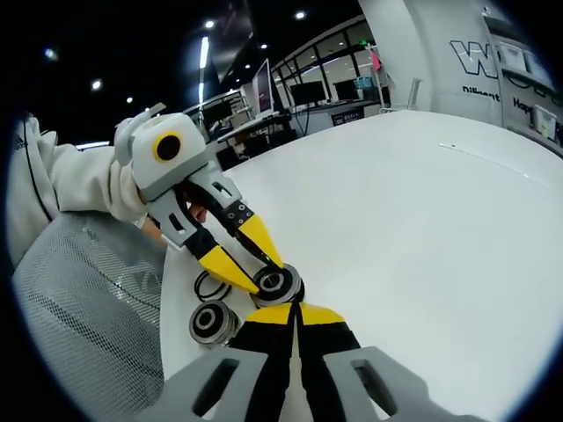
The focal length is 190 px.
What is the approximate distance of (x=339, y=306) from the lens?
0.118 metres

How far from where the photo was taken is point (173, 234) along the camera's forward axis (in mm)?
128

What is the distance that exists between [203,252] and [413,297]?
156mm

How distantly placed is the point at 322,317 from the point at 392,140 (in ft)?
1.451

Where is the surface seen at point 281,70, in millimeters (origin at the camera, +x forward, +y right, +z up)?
(3924, -239, 3952)

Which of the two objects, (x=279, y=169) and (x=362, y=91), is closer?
(x=279, y=169)

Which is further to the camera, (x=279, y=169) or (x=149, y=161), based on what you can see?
(x=279, y=169)

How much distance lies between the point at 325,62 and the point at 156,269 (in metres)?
4.639

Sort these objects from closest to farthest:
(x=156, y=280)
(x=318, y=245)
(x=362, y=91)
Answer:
(x=318, y=245) → (x=156, y=280) → (x=362, y=91)

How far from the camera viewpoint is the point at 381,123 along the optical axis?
1.857 feet

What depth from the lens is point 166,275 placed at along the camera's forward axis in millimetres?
207

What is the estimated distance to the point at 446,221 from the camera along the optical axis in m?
0.141

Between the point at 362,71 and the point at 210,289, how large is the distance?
393.1cm

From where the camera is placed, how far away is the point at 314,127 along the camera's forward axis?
2083 millimetres

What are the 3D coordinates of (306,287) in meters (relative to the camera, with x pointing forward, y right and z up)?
(0.141, 0.013, -0.057)

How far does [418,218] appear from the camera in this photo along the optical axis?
0.523ft

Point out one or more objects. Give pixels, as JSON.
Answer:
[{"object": "partition", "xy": [471, 53]}]

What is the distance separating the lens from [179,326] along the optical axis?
0.134m
